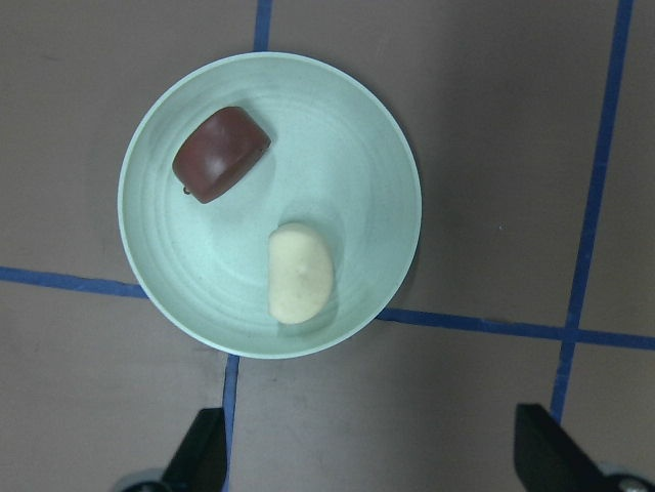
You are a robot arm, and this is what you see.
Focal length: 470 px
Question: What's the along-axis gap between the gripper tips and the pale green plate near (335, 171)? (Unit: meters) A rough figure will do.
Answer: about 0.18 meters

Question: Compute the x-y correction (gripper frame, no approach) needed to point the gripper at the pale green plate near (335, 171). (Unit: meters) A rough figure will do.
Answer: left: 0.01 meters; up: 0.09 meters

